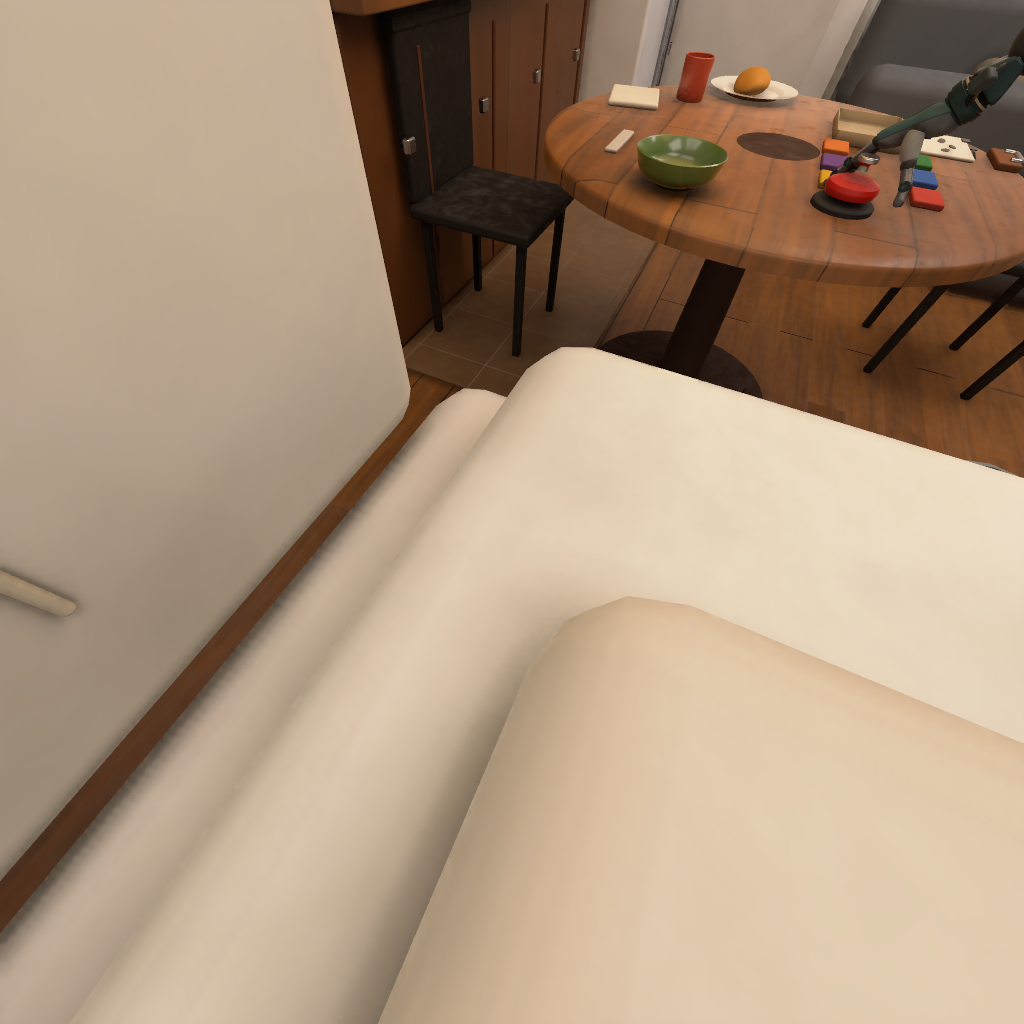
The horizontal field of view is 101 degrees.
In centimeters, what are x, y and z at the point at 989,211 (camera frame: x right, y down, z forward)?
(97.9, -61.6, 85.6)

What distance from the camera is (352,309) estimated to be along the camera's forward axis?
414 mm

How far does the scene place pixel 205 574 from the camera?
14.57 inches

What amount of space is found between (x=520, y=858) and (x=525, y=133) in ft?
8.627

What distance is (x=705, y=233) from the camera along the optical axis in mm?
768

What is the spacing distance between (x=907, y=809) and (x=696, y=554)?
212mm

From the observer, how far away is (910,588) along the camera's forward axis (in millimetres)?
331

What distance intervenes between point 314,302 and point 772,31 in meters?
3.536

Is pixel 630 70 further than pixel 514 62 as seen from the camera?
Yes

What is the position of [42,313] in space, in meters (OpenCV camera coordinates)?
(-0.243, -0.103, 0.216)

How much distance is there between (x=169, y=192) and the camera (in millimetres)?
245

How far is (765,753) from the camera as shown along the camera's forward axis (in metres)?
0.149

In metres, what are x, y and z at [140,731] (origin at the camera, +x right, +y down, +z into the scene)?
(-0.831, 0.491, 0.934)

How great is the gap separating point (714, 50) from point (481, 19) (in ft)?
6.402

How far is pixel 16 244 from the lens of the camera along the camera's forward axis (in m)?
0.199

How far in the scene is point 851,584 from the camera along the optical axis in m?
0.332

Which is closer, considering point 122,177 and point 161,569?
point 122,177

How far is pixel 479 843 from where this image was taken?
0.156 meters

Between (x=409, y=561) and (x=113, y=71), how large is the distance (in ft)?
1.035

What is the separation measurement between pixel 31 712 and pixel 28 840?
129mm

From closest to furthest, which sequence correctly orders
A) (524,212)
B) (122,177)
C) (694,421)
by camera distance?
(122,177)
(694,421)
(524,212)

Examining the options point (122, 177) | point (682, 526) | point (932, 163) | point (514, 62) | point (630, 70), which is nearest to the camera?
point (122, 177)

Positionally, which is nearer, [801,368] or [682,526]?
[682,526]
